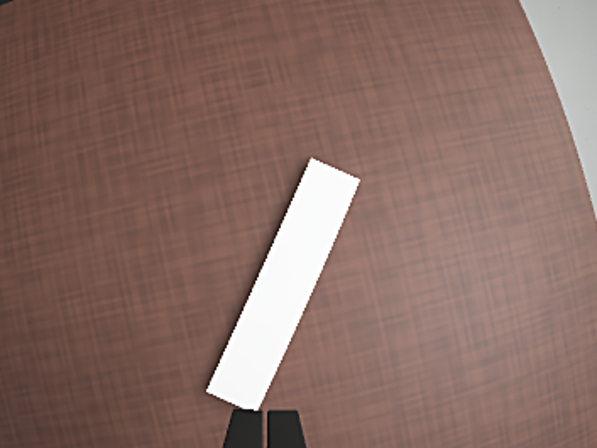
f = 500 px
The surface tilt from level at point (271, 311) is 0 deg.
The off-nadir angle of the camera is 8 deg.
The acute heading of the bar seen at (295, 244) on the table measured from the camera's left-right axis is 66 deg.
